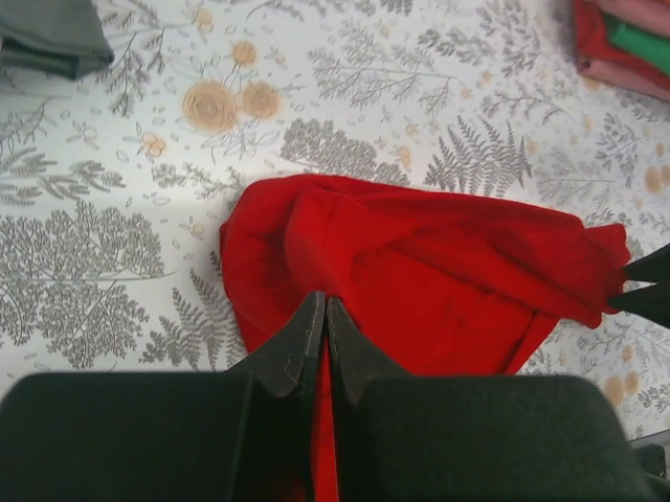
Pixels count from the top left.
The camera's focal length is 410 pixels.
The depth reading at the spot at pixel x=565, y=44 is 51 cm.
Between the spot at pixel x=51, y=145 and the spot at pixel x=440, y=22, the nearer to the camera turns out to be the spot at pixel x=51, y=145.
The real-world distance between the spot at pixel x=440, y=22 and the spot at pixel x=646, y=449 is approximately 58 cm.
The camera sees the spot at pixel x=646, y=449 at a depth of 52 cm.
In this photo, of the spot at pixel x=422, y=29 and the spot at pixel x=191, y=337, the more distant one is the spot at pixel x=422, y=29.
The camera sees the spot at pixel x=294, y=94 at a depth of 34 cm.
